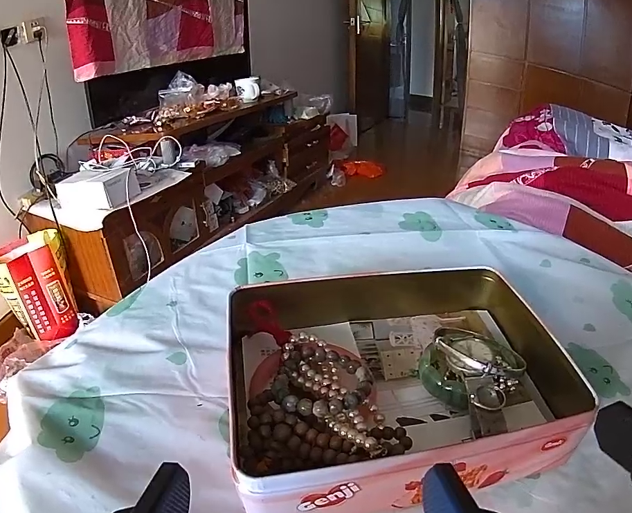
depth at pixel (462, 375): 23.2 cm.
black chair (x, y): Not in this picture.
the pink tin seen at (411, 484) z distance from camera: 17.3 cm.
pixel (42, 220) z-depth: 116.7 cm.
table position in the image: (134, 367)
